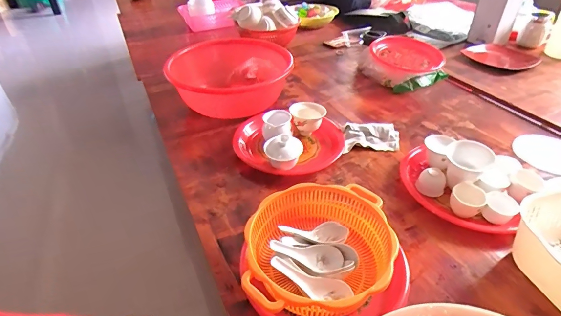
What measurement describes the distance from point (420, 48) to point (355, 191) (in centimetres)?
72.8

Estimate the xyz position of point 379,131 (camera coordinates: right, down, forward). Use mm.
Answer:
(246, -66, 828)

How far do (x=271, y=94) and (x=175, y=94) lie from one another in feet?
1.109

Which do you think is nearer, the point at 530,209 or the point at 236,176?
the point at 530,209

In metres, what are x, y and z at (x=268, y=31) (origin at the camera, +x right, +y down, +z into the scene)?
(-0.043, -0.458, 1.208)

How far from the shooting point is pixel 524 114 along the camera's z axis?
901 mm

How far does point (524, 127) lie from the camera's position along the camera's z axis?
853mm

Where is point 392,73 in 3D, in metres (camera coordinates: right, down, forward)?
(0.349, -0.265, 1.041)

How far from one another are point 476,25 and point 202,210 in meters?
1.248

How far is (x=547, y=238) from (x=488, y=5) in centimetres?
100.6

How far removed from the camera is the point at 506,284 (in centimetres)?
52.1

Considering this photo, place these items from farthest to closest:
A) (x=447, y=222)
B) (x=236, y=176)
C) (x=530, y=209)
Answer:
(x=236, y=176) → (x=447, y=222) → (x=530, y=209)

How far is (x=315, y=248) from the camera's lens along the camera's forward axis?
0.536 metres

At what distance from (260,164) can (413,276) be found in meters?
0.377

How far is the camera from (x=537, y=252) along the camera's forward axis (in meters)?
0.506

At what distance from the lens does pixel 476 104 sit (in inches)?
38.36

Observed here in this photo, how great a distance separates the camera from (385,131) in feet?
2.711

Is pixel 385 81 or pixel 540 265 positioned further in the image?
pixel 385 81

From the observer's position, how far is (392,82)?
1023 millimetres

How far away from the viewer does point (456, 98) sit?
1.010m

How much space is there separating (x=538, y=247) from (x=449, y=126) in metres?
0.438

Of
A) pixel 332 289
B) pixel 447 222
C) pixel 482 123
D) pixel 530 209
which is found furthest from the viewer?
pixel 482 123

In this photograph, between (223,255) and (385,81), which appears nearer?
(223,255)
